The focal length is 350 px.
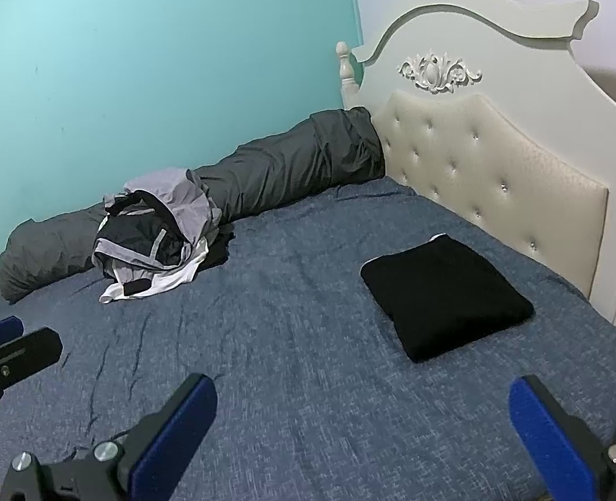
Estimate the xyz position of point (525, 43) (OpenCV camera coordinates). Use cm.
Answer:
(35.2, -37.5, 45.6)

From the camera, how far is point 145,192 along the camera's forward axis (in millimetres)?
1073

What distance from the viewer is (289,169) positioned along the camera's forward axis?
122.4 centimetres

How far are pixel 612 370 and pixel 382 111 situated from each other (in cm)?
101.4

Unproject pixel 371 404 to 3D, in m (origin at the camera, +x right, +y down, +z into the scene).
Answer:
(0.083, 0.213, 0.457)

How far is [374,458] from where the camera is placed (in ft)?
1.23

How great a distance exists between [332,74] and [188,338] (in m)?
1.19

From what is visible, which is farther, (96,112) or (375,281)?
(96,112)

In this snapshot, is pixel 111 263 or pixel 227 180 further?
pixel 227 180

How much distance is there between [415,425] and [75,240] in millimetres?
1351

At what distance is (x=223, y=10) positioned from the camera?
1.19 meters

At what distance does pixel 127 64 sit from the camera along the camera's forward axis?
1.21 m

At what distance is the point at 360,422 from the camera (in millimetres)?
434

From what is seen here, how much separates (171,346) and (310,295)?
326 mm

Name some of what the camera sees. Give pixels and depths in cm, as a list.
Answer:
- cream tufted headboard (507, 182): 62.5 cm
- long dark grey bolster (272, 177): 123.0 cm
- blue bed (278, 342): 64.9 cm
- folded black garment (447, 305): 52.9 cm

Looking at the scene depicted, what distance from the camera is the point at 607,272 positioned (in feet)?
1.42

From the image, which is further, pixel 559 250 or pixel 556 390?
pixel 559 250

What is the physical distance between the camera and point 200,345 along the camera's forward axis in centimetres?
70.4
